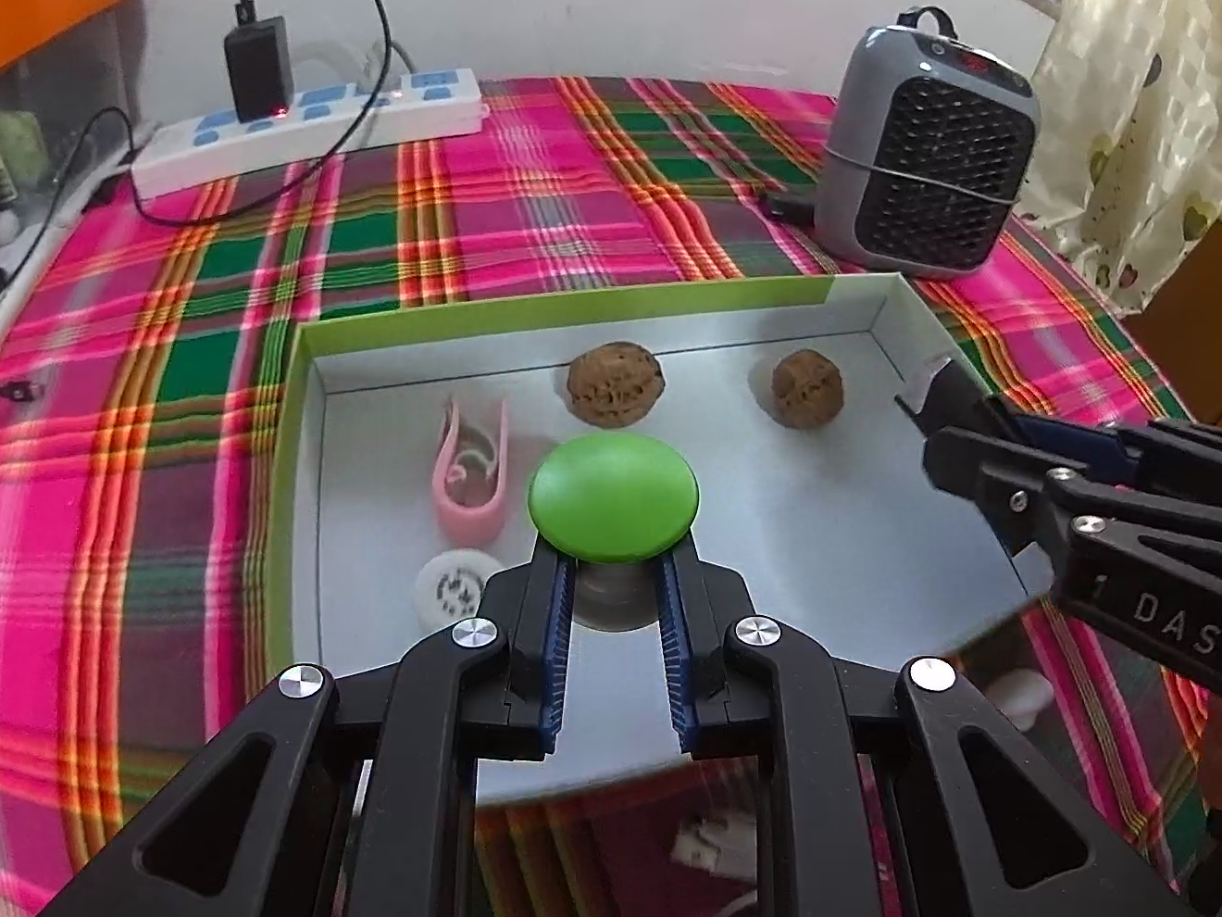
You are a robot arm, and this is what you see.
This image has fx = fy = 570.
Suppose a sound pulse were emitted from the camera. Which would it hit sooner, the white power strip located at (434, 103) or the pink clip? The pink clip.
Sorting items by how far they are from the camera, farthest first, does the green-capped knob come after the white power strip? Yes.
